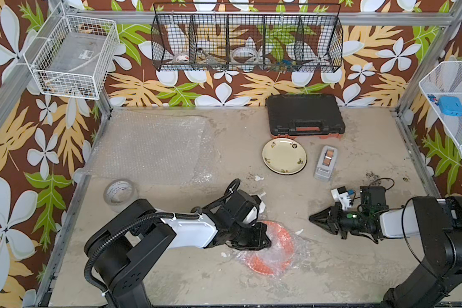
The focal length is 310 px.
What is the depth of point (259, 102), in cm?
125.1
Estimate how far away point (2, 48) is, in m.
0.712
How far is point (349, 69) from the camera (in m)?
1.131
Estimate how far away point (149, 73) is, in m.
1.142
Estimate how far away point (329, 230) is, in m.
0.883
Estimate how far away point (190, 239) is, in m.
0.590
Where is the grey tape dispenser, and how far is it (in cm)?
(323, 170), 101.5 cm
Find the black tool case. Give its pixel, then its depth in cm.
(289, 114), 117.8 cm
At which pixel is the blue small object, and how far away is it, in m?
(450, 106), 0.868 m
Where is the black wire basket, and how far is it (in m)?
(196, 37), 1.000 m
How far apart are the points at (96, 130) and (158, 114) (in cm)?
25.1
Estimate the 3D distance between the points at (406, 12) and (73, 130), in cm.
113.8
